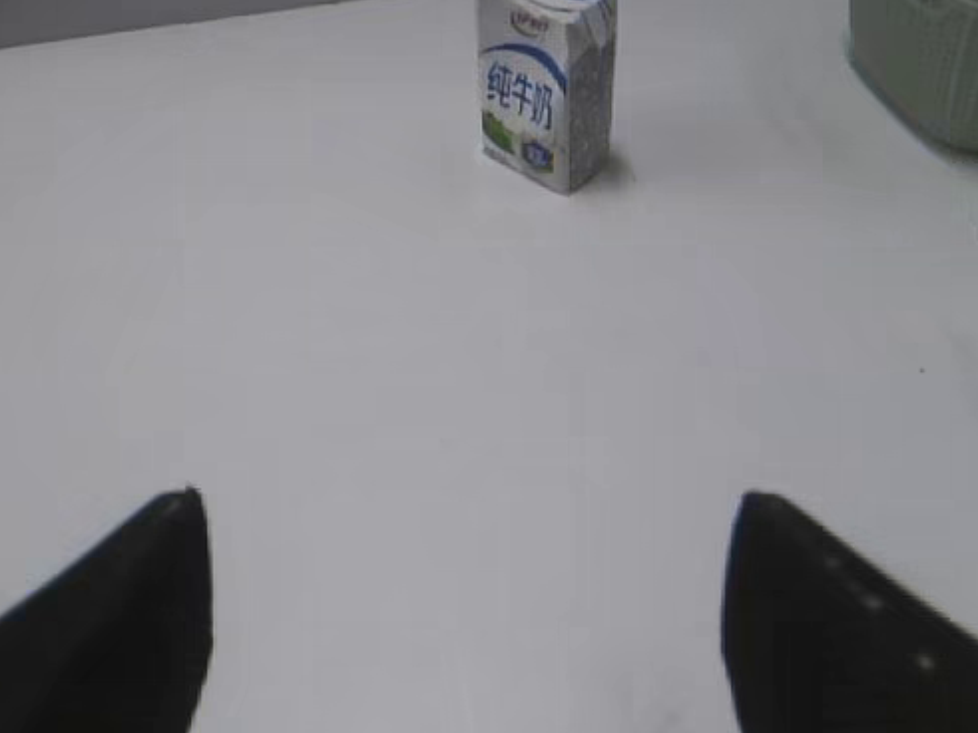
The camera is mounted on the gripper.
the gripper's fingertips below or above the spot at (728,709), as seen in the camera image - above
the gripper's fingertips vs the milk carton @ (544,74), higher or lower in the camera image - lower
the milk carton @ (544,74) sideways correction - 4.6 cm right
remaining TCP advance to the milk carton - 38.7 cm
